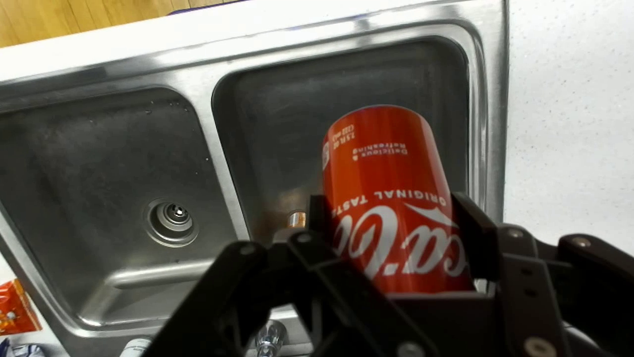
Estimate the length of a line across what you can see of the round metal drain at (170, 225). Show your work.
Physical span ≈ 11.4 cm
Opposite edges: (149, 203), (188, 243)
Span in the image = √((188 − 149)² + (243 − 203)²) = 56 px
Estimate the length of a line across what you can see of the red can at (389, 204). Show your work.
Physical span ≈ 5.1 cm
Opposite edges: (330, 220), (449, 190)
Span in the image = √((449 − 330)² + (220 − 190)²) = 123 px
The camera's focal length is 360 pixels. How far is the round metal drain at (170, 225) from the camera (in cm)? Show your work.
Distance = focal length × physical span ÷ span in the image = 360 × 11.4 ÷ 56 = 73.3 cm
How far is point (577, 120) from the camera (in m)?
0.50
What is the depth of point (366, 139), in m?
0.16
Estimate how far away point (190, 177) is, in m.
0.70
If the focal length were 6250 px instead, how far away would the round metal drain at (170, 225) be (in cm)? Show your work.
Distance = focal length × physical span ÷ span in the image = 6250 × 11.4 ÷ 56 = 1272.3 cm
